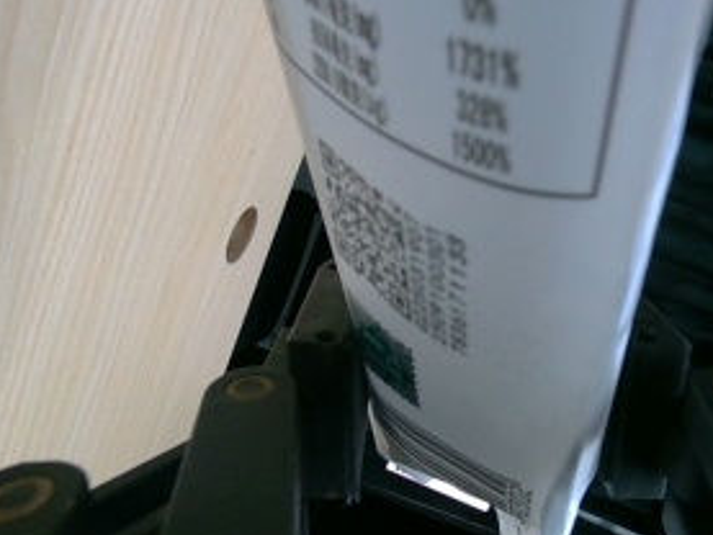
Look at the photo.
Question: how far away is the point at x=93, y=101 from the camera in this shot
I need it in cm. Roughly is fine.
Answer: About 23 centimetres

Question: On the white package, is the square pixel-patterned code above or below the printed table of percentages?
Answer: The square code is below the table of percentages.

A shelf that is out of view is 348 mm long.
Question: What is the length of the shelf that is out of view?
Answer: The shelf is 348 mm long.

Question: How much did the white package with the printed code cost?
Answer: The photo doesn't show a readable price, so I can't tell what it cost.

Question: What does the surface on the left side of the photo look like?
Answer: It looks like pale, light-coloured wood with visible grain.

